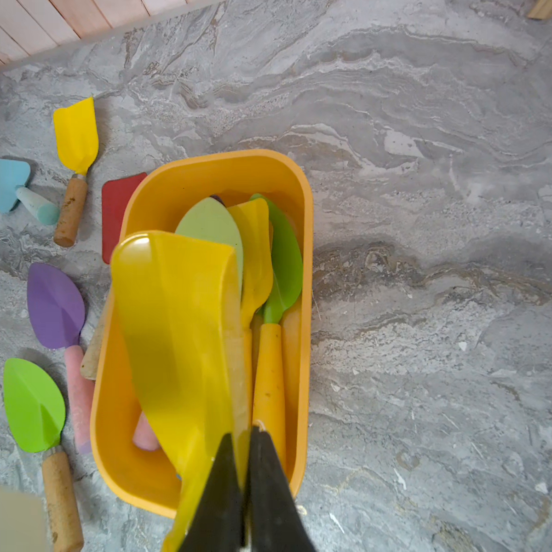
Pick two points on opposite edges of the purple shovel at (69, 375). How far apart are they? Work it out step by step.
Physical size ≈ 20.3 cm
Edges: (48, 264), (84, 453)
Apparent size = √((84 − 48)² + (453 − 264)²) = 192 px
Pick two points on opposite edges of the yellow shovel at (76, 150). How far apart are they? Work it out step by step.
Physical size ≈ 17.6 cm
Edges: (76, 103), (76, 238)
Apparent size = 238 − 103 = 135 px
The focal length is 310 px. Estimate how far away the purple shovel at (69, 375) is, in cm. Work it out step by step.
Depth = focal length × physical size ÷ apparent size = 310 × 20.3 ÷ 192 = 32.8 cm
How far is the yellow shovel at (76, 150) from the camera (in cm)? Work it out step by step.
Depth = focal length × physical size ÷ apparent size = 310 × 17.6 ÷ 135 = 40.4 cm
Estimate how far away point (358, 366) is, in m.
0.245
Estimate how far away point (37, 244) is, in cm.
40.5
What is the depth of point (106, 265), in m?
0.359
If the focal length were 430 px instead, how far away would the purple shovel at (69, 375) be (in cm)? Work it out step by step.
Depth = focal length × physical size ÷ apparent size = 430 × 20.3 ÷ 192 = 45.5 cm
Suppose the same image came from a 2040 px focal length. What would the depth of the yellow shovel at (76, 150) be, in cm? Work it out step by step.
Depth = focal length × physical size ÷ apparent size = 2040 × 17.6 ÷ 135 = 266.0 cm
